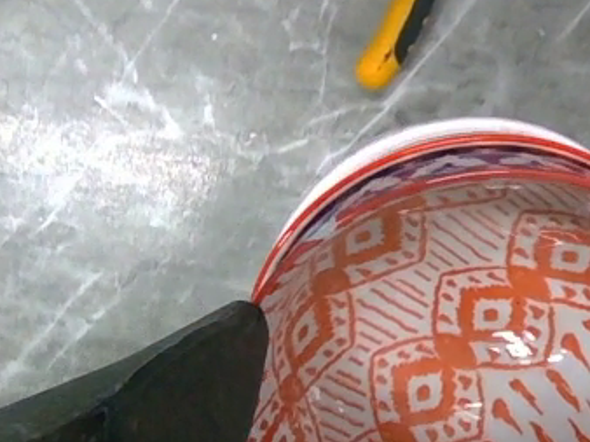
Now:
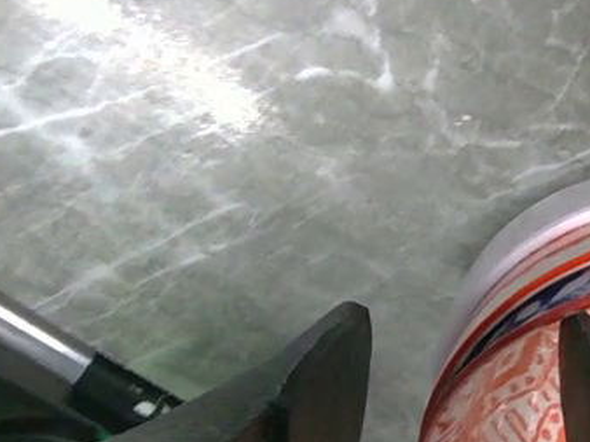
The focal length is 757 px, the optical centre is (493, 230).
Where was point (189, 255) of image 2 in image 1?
[79, 329]
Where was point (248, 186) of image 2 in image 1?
[100, 255]
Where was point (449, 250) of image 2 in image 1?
hidden
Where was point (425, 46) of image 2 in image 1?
[191, 89]
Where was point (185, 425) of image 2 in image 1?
on the gripper
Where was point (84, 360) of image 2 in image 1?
out of view
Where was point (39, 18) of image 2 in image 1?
out of view
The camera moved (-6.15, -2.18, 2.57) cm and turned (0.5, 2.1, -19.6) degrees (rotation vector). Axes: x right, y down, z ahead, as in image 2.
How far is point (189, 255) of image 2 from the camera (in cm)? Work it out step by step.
Same point in image 1: (79, 329)
Lens distortion: small
Corrected for the turn = (79, 329) rotated by (-0.5, -2.1, 19.6) degrees = (32, 185)
Disparity in x = 32 - 189 = -157 px
Pixels from centre = 32 - 493 = -461 px
Depth = (focal length × move right - pixels from centre × move ahead) / disparity = (757 × (-6.15) - (-461) × 2.57) / (-157) = (-4655.55 - (-1184.77)) / (-157) = -3470.78 / (-157) = 22.1 cm
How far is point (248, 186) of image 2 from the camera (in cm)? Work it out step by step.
Same point in image 1: (100, 255)
Lens distortion: small
Corrected for the turn = (100, 255) rotated by (-0.5, -2.1, 19.6) degrees = (78, 121)
Disparity in x = 78 - 248 = -170 px
Pixels from centre = 78 - 493 = -415 px
Depth = (focal length × move right - pixels from centre × move ahead) / disparity = (757 × (-6.15) - (-415) × 2.57) / (-170) = (-4655.55 - (-1066.55)) / (-170) = -3589 / (-170) = 21.1 cm
